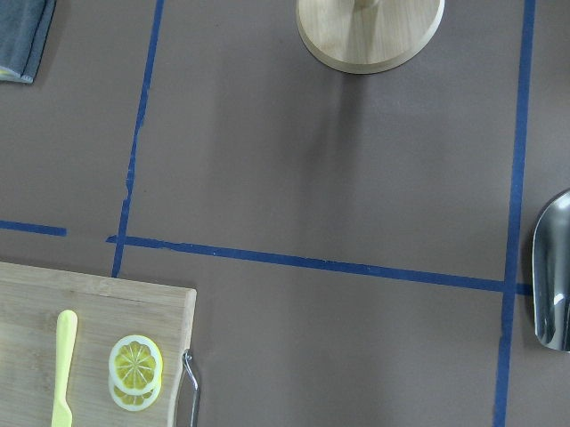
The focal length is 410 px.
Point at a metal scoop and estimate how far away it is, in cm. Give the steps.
Location: (550, 240)
Edges: (551, 203), (551, 348)
Span in pixels = 348 - 203 = 145 px
Actual span ≈ 12.6 cm
Depth = focal length · actual span / span in pixels = 410 · 12.6 / 145 = 35.6 cm
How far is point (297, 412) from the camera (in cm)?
40.3
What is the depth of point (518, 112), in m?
0.392
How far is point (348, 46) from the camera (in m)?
0.423
